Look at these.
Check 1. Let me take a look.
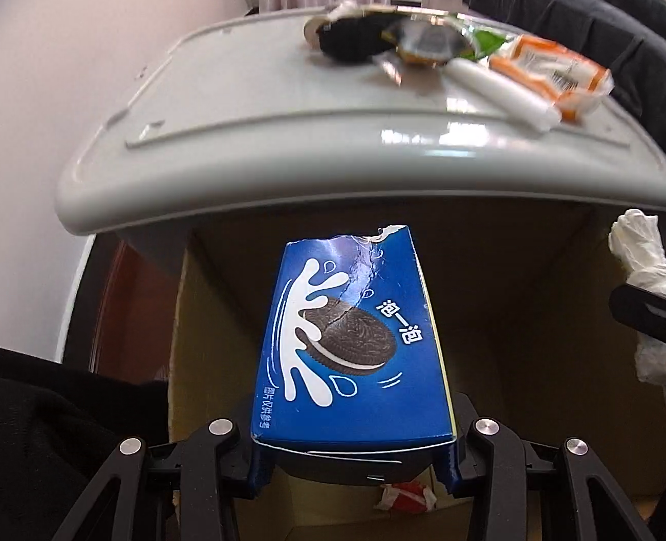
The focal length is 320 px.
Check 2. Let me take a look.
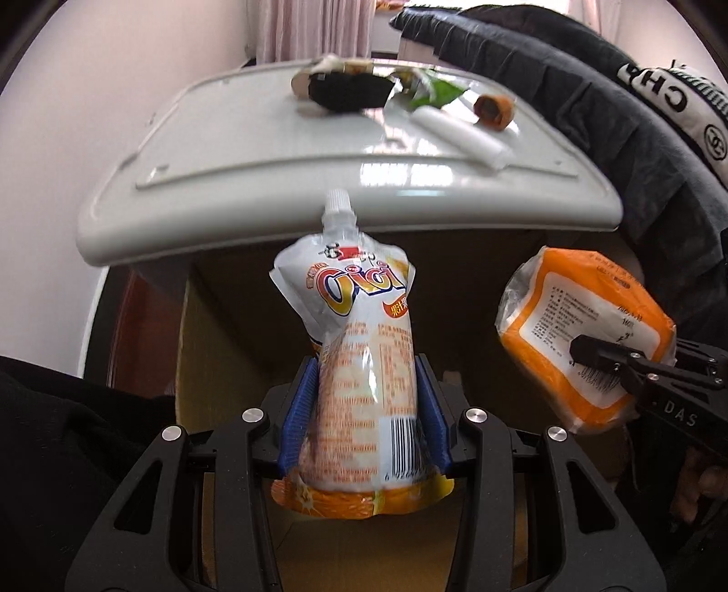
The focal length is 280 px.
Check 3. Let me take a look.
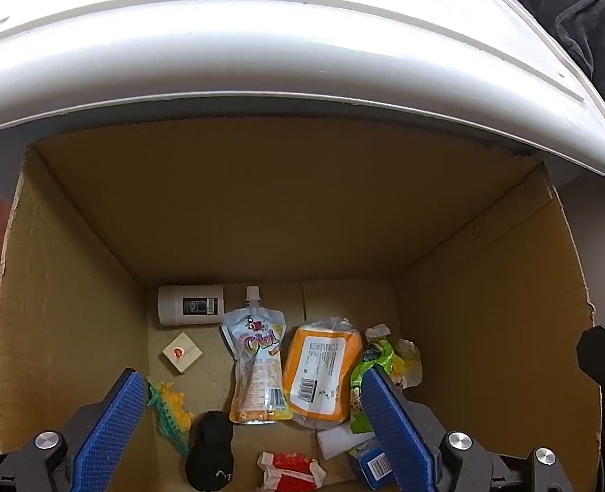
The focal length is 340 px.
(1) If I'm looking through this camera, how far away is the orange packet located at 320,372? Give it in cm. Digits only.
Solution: 37.8
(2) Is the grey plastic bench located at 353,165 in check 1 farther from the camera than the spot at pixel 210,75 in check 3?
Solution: yes
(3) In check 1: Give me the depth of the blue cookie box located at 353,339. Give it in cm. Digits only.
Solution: 8.2
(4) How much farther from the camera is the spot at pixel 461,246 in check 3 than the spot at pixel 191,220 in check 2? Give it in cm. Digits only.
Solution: 17.1
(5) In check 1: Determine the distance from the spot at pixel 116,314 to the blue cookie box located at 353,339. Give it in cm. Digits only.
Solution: 65.3
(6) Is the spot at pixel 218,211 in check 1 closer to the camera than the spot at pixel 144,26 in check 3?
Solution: no
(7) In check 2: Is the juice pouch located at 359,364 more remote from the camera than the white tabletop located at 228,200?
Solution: no
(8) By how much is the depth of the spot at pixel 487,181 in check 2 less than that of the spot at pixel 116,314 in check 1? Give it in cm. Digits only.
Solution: 33.4
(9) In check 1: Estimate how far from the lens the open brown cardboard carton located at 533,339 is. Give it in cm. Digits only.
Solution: 34.3
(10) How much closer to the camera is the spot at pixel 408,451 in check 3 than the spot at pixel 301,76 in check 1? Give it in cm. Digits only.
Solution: 17.7
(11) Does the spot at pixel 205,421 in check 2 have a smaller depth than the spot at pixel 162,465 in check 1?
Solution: no
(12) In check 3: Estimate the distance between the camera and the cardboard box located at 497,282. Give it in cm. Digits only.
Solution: 28.0
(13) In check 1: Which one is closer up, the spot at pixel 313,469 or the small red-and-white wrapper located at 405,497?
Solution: spot at pixel 313,469
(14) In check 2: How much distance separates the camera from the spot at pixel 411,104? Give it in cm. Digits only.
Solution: 28.7
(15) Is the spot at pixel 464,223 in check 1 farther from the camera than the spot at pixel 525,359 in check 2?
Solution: yes
